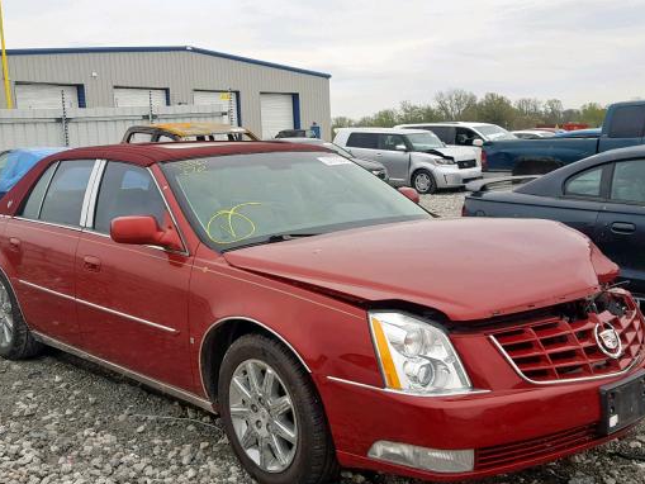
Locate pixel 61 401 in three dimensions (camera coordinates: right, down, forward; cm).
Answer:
(-159, 97, 481)

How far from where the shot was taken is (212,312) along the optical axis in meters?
3.60

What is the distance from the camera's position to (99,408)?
465cm

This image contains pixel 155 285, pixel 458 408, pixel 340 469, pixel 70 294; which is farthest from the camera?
pixel 70 294

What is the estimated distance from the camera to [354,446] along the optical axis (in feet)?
10.0

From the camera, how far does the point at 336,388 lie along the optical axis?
3048 mm

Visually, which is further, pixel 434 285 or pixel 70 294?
pixel 70 294

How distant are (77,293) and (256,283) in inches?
64.0

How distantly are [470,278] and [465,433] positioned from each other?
23.9 inches

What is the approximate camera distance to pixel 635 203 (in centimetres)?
602

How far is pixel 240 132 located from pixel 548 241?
30.4 ft

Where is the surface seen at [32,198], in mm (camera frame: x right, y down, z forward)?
(-1972, -297, 5380)

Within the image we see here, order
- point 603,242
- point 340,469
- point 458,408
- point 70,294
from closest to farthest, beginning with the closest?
point 458,408, point 340,469, point 70,294, point 603,242

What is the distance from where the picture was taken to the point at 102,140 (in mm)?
21795

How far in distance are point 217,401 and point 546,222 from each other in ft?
6.11

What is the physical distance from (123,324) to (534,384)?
7.40 feet

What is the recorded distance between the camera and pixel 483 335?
2.94 meters

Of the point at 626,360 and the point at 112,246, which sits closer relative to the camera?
the point at 626,360

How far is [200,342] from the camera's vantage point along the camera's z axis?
12.1ft

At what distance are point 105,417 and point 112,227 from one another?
1290 millimetres

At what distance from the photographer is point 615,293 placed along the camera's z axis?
12.0 feet

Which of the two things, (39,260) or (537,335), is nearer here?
(537,335)

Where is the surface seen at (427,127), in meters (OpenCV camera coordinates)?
(3.18, -3.47, 24.12)
